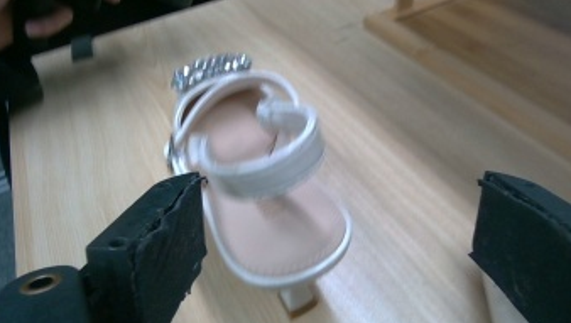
Say the depth of the point at (424, 107).
=> 10.9in
From this vantage point, how far off is the point at (568, 17)?
=> 13.1in
Between the point at (460, 269) and the point at (463, 254), how far is it?
=> 0.4in
What's the spatial distance between the point at (568, 17) and the point at (5, 82)?
=> 19.6in
what depth is the point at (460, 269) at
=> 7.3in
Tell me the distance between the point at (309, 288) and the point at (424, 107).
=> 6.6in
The point at (5, 82) — depth?
=> 12.0in
